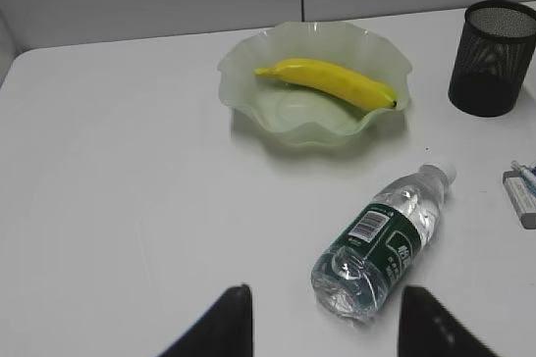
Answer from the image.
When the white cap near (442, 164) and the yellow banana are slid together sideways, which edge of the yellow banana makes contact, left or right?
Options: left | right
right
Suppose the eraser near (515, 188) was accidentally set down in the yellow banana's spot. To return it, should it go right or left in this view?
Options: right | left
right
Pushing it toward the image centre, which direction does the white cap near (442, 164) go: right or left?
Options: right | left
left
If the bottle near (356, 273) and the eraser swapped places, which way would the bottle near (356, 273) have to move across the image, left or right?
Options: right | left
right
If the image is revealed gradually from the bottom up, which of the white cap near (442, 164) or the bottle near (356, 273) appears first?
Options: the bottle | the white cap
the bottle
